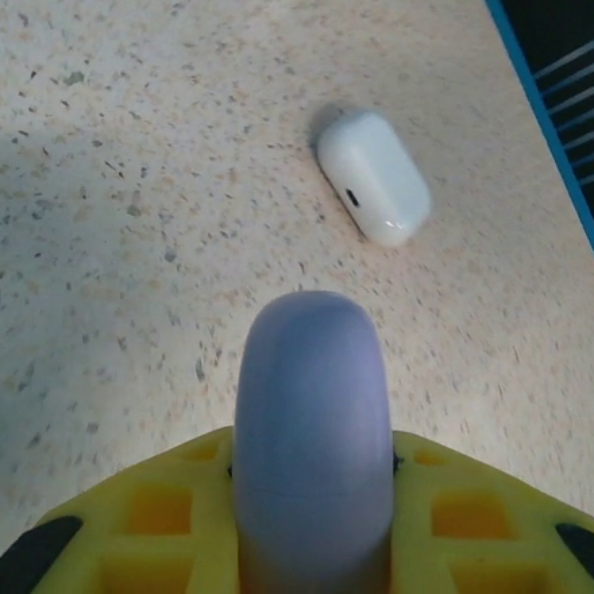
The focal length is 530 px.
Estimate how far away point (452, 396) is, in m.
0.242
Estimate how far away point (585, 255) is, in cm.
42.4
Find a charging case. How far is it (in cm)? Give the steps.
Location: (365, 161)
Endpoints: (339, 121), (411, 233)
Apparent size = sqrt((411 - 339)^2 + (233 - 121)^2) = 133 px
Actual size: about 5.6 cm
Depth = focal length * actual size / apparent size = 530 * 5.6 / 133 = 22.3 cm
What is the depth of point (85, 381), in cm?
13.5
